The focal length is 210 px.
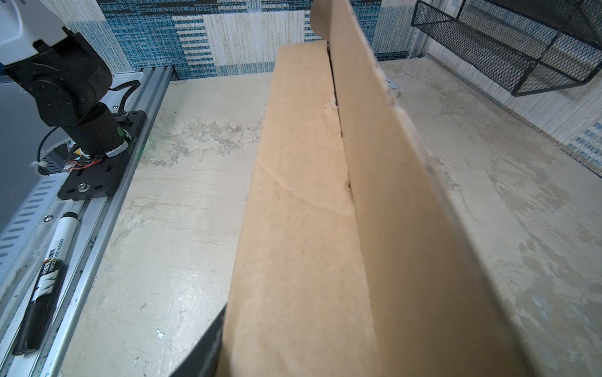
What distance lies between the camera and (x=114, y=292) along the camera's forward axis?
0.742 feet

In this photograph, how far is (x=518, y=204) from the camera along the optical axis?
29.4 cm

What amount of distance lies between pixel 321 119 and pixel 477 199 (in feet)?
0.98

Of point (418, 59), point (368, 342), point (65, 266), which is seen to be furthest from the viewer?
point (418, 59)

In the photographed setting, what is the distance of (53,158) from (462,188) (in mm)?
637

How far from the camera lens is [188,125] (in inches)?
16.05

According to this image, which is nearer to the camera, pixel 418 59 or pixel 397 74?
pixel 397 74

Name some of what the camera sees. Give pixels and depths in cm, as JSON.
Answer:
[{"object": "cardboard", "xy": [303, 228], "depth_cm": 8.6}]

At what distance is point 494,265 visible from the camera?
24.2 cm

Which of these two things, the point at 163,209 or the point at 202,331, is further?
the point at 163,209

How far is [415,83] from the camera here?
510 millimetres

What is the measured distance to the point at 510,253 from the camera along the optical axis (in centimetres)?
25.0

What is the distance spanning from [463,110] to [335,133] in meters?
0.47

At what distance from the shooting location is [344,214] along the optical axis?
0.296 ft

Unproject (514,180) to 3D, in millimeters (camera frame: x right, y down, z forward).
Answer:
(329, -8, 320)

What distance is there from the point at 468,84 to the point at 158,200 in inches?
27.17

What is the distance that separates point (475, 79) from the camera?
517 millimetres

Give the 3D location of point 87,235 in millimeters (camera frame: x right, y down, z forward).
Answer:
(-267, 59, 269)
